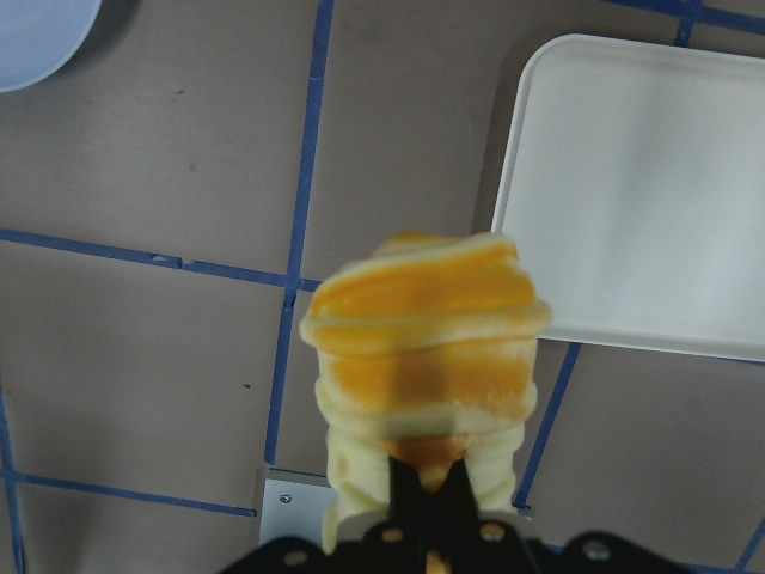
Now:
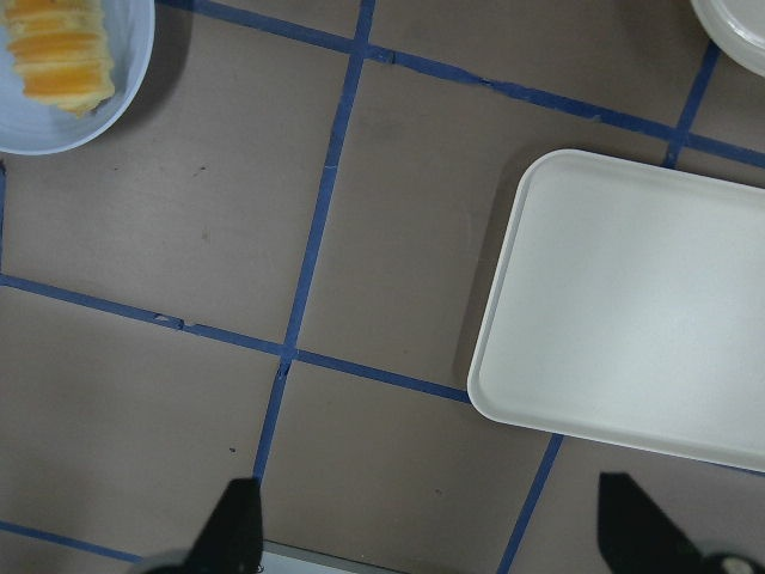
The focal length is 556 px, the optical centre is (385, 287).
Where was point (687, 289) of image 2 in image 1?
[705, 180]
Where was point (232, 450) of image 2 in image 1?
[247, 386]
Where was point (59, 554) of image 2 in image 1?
[88, 501]
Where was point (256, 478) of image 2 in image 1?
[274, 412]
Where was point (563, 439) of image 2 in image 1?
[581, 347]
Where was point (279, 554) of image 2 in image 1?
[302, 483]
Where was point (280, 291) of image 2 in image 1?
[277, 219]
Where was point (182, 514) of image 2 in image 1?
[204, 453]
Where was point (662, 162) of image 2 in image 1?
[674, 40]
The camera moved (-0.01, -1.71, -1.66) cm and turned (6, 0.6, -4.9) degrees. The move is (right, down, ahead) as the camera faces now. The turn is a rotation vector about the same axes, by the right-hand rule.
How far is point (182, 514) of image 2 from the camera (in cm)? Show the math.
Same point in image 1: (204, 453)
Lens distortion: small
Without the rotation = (204, 453) rotated by (-6, -0.6, 4.9) degrees = (174, 502)
Parallax in y = 502 - 514 = -12 px
Pixels from centre = 502 - 287 = 215 px
Depth = (focal length * move down - pixels from centre * move ahead) / parallax = (556 * (-1.71) - 215 * (-1.66)) / (-12) = (-950.76 - (-356.9)) / (-12) = -593.86 / (-12) = 49.5 cm
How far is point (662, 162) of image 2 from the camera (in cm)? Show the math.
Same point in image 1: (674, 40)
Lens distortion: small
Without the rotation = (674, 40) rotated by (-6, -0.6, 4.9) degrees = (673, 132)
Parallax in y = 132 - 162 = -30 px
Pixels from centre = 132 - 287 = -155 px
Depth = (focal length * move down - pixels from centre * move ahead) / parallax = (556 * (-1.71) - (-155) * (-1.66)) / (-30) = (-950.76 - 257.3) / (-30) = -1208.06 / (-30) = 40.3 cm
